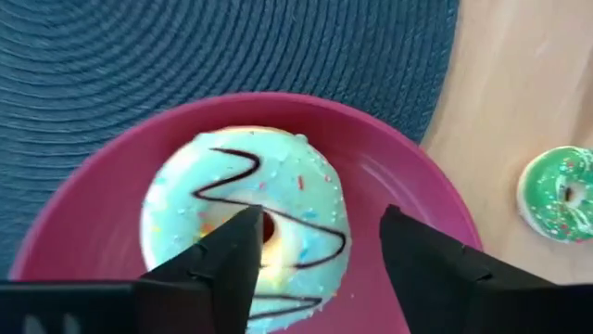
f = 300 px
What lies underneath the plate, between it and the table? A dark blue woven placemat
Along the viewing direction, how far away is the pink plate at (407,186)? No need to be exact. 14 centimetres.
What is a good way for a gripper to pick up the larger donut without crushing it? Grip its sides gently
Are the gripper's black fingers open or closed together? Open
